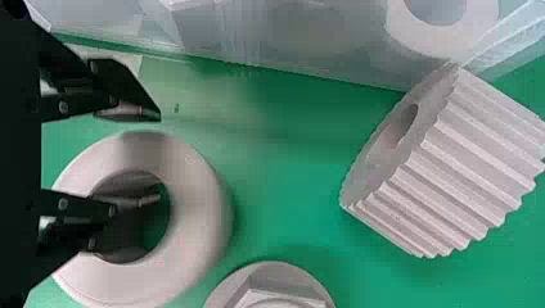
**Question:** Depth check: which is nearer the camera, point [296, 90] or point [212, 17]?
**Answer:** point [212, 17]

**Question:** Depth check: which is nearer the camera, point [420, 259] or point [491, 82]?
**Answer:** point [420, 259]

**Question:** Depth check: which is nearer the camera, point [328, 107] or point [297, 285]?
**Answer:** point [297, 285]

